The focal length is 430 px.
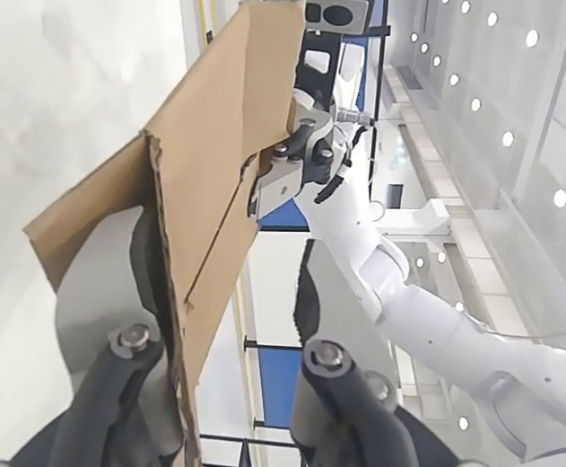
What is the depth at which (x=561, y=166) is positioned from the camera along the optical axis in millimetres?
5345

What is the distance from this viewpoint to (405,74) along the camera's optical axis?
7.52m

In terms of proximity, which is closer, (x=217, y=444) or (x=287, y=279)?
(x=217, y=444)

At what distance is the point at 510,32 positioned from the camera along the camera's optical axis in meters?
6.13

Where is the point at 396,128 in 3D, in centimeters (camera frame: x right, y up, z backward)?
(176.0, 163.2, -699.3)

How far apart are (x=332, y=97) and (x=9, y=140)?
0.24 metres

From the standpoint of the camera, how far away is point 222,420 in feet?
11.53

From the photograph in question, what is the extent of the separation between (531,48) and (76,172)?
6751 millimetres

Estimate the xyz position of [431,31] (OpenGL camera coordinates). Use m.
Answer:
(2.407, 3.281, -7.317)

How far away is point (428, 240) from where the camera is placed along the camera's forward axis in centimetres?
680.5

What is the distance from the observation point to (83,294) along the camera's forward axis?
0.295 ft

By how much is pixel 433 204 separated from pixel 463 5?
302.8 cm

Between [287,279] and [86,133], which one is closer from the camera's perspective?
[86,133]

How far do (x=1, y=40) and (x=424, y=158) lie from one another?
281.51 inches

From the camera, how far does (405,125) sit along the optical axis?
704.4 centimetres

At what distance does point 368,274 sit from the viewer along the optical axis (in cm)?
57.1

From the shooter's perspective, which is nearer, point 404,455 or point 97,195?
point 404,455

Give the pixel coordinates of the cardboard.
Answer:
[219, 150]
